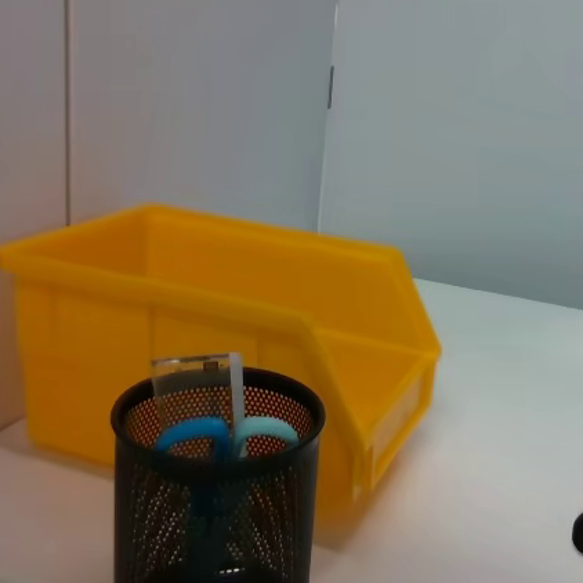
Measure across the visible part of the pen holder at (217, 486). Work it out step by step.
Physical span ≈ 7.5 cm
Edge pixels: (115, 475), (315, 475)
Apparent span = 315 - 115 = 200 px
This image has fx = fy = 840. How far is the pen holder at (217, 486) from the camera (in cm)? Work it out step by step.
Depth = focal length · physical span / apparent span = 840 · 7.5 / 200 = 31.5 cm
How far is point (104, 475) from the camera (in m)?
0.473
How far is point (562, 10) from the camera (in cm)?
81.2
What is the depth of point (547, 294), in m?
0.896
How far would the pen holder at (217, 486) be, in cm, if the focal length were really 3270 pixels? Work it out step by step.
Depth = focal length · physical span / apparent span = 3270 · 7.5 / 200 = 122.6 cm
